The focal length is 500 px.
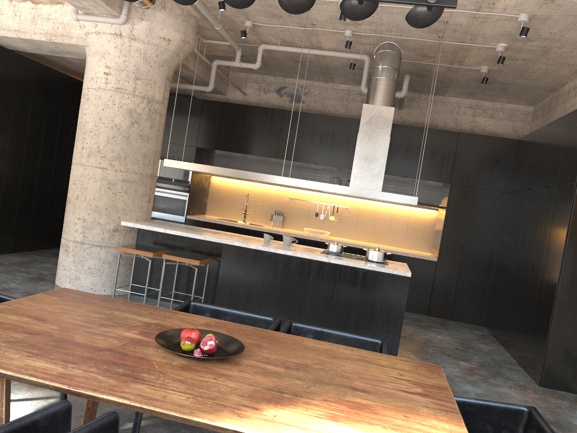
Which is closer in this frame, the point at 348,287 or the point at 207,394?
the point at 207,394

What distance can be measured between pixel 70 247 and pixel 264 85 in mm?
5008

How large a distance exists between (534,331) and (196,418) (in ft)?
16.6

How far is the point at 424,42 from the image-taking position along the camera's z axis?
6.40m

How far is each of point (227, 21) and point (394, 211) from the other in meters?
4.47

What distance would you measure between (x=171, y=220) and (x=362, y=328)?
4.57 meters

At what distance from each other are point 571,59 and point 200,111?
5.68 m

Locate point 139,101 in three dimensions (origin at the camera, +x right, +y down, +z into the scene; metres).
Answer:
(-1.85, -1.42, 6.19)

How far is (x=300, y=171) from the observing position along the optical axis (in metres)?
9.52

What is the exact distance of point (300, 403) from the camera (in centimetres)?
201

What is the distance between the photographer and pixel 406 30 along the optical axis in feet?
20.0

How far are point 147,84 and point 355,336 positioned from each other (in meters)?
4.39

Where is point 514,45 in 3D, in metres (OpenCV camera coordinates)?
(2.72, -2.06, 6.03)

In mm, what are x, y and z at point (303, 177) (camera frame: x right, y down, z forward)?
(295, -734, 9506)

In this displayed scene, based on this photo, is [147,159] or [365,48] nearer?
[147,159]

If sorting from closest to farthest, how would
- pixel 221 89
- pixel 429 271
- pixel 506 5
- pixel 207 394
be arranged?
pixel 207 394, pixel 506 5, pixel 429 271, pixel 221 89

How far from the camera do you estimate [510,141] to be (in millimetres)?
7889

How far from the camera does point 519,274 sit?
6589mm

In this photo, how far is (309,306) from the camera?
5.71m

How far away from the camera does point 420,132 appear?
8.13 m

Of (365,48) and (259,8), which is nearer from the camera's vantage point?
(259,8)

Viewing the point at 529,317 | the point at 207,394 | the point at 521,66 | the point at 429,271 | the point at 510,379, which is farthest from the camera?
the point at 429,271

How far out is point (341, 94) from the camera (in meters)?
9.38
